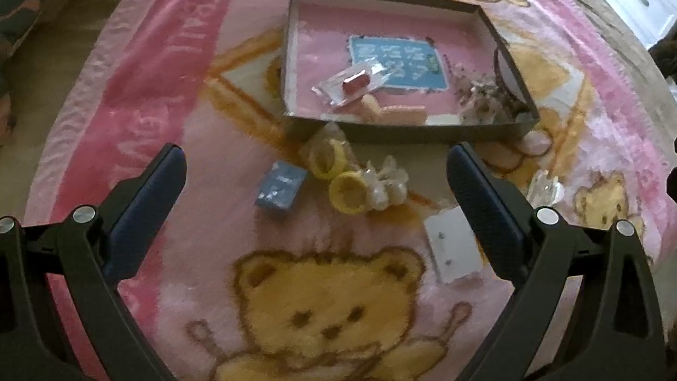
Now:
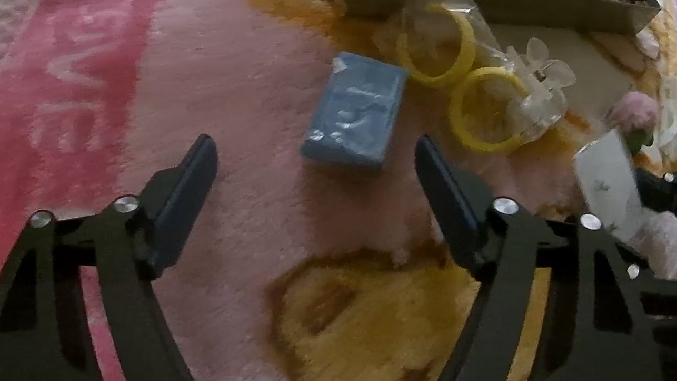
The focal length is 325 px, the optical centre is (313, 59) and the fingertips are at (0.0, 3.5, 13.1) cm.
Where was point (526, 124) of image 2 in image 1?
[372, 202]
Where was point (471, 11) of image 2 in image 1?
[345, 143]
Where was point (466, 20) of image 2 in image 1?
[340, 148]
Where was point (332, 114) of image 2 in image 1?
[268, 187]
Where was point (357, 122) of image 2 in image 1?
[279, 192]
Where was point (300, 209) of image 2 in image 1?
[251, 229]
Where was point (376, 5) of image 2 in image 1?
[301, 134]
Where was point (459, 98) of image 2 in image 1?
[336, 185]
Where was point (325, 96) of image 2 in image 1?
[266, 179]
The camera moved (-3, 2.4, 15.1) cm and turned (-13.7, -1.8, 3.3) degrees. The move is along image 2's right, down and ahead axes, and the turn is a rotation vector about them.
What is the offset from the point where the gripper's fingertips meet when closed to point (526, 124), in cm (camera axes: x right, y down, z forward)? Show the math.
Match in image 1: (372, 202)
Lens distortion: too large to triangulate
Depth: about 11.3 cm
Right of the camera: about 8.9 cm
Down from the camera: about 2.7 cm
From the fingertips = (right, down, depth) - fingertips = (8.9, 2.7, 11.3) - (0.0, 3.5, 13.1) = (8.9, -0.8, -1.8) cm
Between the fingers? no
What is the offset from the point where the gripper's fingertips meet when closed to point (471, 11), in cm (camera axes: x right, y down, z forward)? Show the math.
Match in image 1: (345, 143)
Lens distortion: too large to triangulate
Depth: about 12.6 cm
Right of the camera: about 6.7 cm
Down from the camera: about -2.0 cm
From the fingertips = (right, down, depth) - fingertips = (6.7, -2.0, 12.6) - (0.0, 3.5, 13.1) = (6.7, -5.5, -0.5) cm
Between the fingers? no
